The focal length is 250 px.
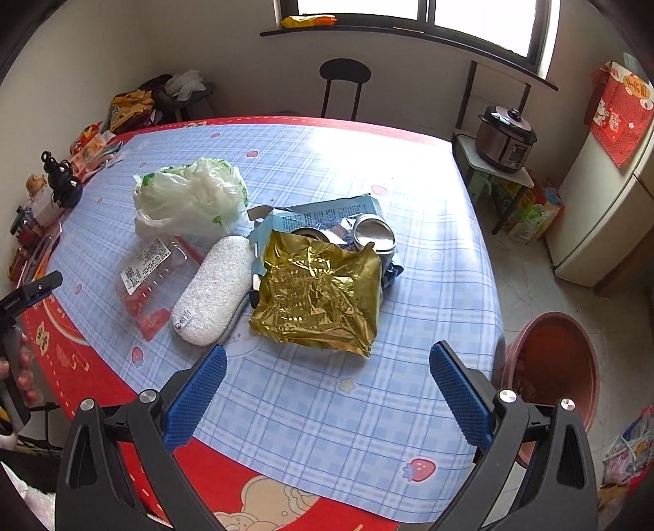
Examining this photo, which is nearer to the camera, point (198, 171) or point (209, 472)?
point (209, 472)

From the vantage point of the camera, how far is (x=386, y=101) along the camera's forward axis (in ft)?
3.542

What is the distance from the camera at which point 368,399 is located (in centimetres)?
22.4

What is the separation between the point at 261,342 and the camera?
262mm

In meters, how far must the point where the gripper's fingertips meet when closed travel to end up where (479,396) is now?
0.081

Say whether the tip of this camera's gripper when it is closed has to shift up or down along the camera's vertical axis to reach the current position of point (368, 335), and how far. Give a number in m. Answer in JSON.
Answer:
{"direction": "down", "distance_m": 0.025}

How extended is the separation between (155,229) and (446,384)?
1.148 ft

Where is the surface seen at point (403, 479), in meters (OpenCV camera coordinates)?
(0.072, 0.193, 0.164)

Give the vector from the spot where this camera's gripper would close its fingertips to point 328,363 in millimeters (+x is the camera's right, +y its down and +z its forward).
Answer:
(1, 58, 119)

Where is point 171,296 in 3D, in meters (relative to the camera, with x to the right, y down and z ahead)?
(-0.210, 0.034, 0.296)

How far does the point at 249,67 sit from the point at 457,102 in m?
1.116

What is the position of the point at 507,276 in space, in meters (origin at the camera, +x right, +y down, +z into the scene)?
(0.965, 0.026, 1.080)

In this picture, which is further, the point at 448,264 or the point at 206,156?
the point at 206,156

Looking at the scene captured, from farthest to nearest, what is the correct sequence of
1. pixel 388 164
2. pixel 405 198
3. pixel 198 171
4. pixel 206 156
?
pixel 206 156
pixel 388 164
pixel 405 198
pixel 198 171

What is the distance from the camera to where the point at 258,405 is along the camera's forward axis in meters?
0.226

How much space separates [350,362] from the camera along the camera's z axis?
247 millimetres

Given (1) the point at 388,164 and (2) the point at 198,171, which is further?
(1) the point at 388,164

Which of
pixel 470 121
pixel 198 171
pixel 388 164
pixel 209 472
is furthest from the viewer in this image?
pixel 470 121

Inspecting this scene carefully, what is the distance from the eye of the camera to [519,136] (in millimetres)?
687

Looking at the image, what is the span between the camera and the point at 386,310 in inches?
10.78

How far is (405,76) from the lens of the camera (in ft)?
3.043

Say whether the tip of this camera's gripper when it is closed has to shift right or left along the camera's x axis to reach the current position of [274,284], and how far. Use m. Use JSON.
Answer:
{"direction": "left", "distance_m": 0.053}

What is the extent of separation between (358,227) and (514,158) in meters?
1.031

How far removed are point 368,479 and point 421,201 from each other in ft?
1.230

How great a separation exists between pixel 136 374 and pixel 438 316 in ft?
1.248

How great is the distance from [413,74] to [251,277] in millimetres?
1270

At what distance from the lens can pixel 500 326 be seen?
0.721ft
